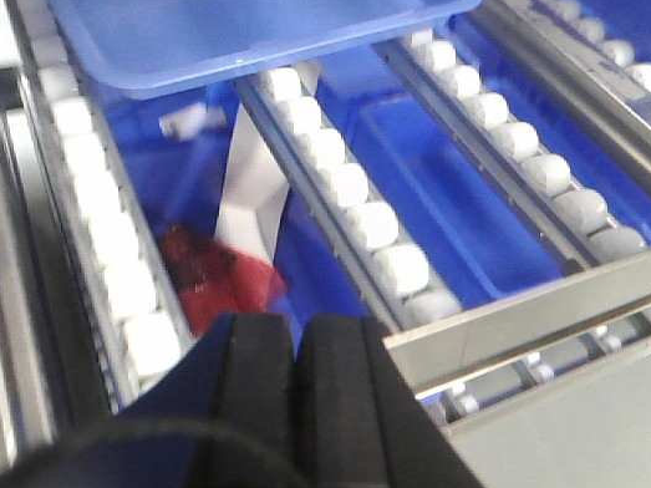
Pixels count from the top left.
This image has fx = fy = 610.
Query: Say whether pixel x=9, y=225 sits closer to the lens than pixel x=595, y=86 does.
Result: Yes.
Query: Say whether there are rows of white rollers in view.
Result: Yes, there are.
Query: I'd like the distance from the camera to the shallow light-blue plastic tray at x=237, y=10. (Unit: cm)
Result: 47.6
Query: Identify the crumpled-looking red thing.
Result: It looks like a piece of red bag or wrapper.
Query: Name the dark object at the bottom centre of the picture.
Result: The black gripper fingers
